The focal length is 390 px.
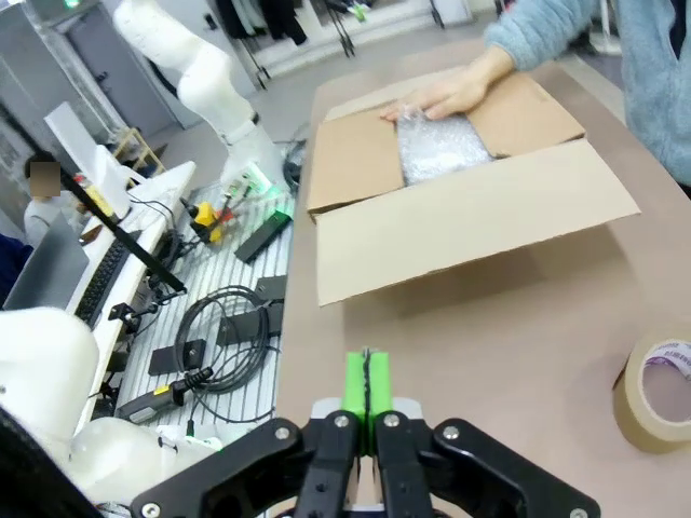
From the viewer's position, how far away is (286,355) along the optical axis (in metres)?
0.48

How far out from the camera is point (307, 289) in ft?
1.75

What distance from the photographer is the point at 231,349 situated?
27.96 inches

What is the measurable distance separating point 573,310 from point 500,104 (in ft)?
0.98

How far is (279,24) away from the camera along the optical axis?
131.65 inches

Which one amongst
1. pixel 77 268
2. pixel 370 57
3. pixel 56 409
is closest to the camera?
pixel 56 409

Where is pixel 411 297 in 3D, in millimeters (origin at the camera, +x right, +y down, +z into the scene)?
(79, 35, 462)

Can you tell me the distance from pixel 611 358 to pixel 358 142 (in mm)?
427

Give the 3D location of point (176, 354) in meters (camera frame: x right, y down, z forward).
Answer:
(-0.349, 0.177, 0.726)

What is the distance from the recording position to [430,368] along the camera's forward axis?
0.40 m

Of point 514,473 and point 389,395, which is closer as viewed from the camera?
point 514,473

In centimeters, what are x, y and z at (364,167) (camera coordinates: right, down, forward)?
(2.3, -12.9, 48.3)

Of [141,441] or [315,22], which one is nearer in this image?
[141,441]

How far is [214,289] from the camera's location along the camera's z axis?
84.9 centimetres

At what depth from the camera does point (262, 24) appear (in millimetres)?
3306

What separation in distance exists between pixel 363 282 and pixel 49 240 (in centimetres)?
105.0

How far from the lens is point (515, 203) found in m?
0.36

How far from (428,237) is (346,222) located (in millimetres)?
103

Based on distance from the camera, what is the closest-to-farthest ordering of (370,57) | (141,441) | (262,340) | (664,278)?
(664,278)
(141,441)
(262,340)
(370,57)

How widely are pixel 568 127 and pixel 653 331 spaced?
26.2 centimetres

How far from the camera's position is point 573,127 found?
0.39 m

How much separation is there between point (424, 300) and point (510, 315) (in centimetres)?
10.4
